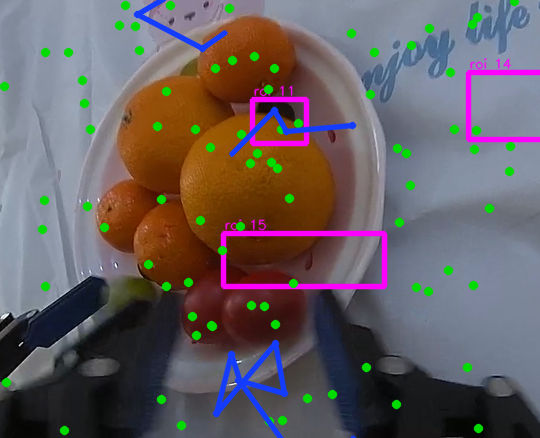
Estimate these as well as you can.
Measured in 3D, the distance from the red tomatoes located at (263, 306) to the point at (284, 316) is 0.9 centimeters.
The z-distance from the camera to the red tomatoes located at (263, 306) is 13.4 centimeters.
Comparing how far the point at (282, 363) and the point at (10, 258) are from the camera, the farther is the point at (10, 258).
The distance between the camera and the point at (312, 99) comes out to 16.0 centimeters.
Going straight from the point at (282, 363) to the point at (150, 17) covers 25.8 centimeters.
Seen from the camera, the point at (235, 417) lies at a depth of 16.7 centimeters.
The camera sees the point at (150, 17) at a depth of 24.3 centimeters.
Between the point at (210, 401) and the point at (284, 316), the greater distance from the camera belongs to the point at (210, 401).
